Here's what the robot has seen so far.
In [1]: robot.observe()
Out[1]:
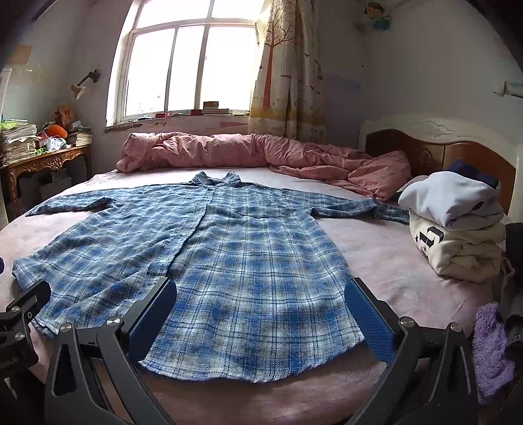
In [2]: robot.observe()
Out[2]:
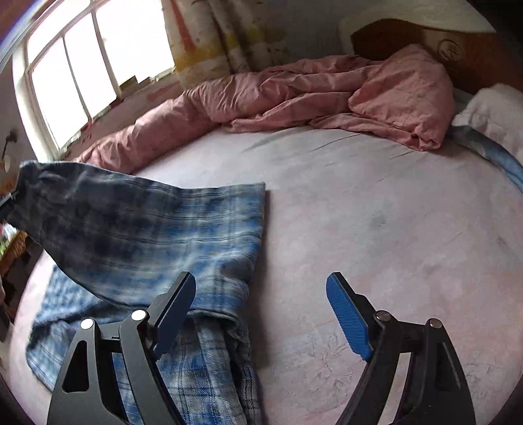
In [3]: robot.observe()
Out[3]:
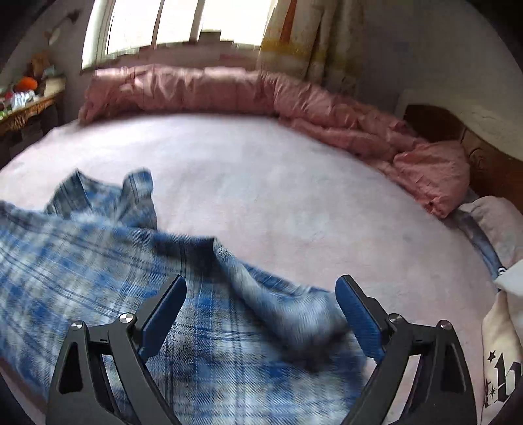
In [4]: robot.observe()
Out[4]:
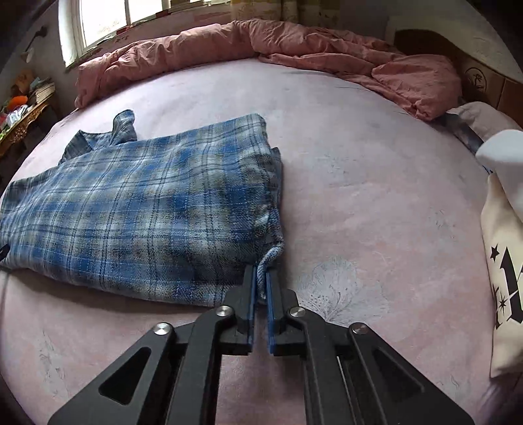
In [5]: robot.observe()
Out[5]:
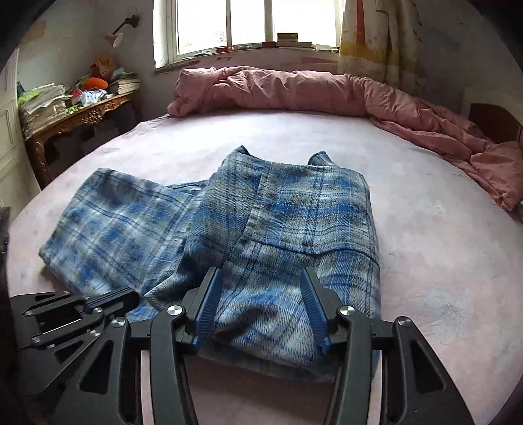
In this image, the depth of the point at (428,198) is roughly 26.9 centimeters.
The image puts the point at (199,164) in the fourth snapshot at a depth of 15.9 centimeters.
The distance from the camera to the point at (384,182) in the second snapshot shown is 24.1 centimeters.
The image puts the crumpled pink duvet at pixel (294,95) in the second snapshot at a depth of 47.9 centimeters.
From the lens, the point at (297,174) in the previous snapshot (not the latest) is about 19.4 centimeters away.
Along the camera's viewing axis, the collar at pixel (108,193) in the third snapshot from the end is 24.2 centimeters out.
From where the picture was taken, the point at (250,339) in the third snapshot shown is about 12.0 centimeters away.
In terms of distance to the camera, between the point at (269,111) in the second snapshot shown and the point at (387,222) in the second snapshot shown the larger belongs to the point at (269,111) in the second snapshot shown.
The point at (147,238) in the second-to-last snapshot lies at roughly 12.5 centimeters from the camera.
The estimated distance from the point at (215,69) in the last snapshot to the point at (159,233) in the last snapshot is 93.7 centimeters.
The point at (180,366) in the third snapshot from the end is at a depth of 9.4 centimeters.
